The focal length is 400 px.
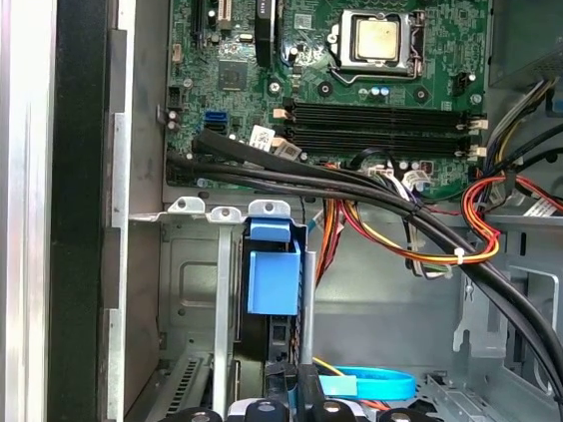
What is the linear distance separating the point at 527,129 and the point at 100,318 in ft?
1.11

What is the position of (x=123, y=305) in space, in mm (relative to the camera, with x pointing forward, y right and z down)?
(153, -63, 38)

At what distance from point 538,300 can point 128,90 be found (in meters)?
0.32

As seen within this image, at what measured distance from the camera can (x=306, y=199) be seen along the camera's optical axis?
31.4cm

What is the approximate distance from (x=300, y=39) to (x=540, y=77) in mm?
180

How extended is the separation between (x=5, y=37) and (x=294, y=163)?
0.27 m

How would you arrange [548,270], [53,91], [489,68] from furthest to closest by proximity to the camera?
1. [489,68]
2. [548,270]
3. [53,91]

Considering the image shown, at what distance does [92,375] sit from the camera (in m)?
0.14

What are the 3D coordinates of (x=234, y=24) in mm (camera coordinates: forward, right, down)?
(304, -36, -143)

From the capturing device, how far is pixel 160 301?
0.31m

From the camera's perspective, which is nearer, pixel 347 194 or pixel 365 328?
pixel 347 194

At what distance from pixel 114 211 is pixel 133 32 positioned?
70 millimetres

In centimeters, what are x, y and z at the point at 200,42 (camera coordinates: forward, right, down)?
(30.0, -6.2, -12.8)

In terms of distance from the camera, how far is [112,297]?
0.15m

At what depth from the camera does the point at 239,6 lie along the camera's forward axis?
11.95 inches

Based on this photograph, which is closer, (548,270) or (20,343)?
(548,270)

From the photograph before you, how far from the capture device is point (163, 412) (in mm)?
216

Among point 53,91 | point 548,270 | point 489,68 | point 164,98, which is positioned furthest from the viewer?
point 489,68

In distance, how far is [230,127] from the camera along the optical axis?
11.93 inches

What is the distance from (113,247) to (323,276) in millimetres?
204

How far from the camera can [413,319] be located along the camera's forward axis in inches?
12.92

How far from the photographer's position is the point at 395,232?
0.33 meters

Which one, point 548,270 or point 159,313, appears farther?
point 159,313
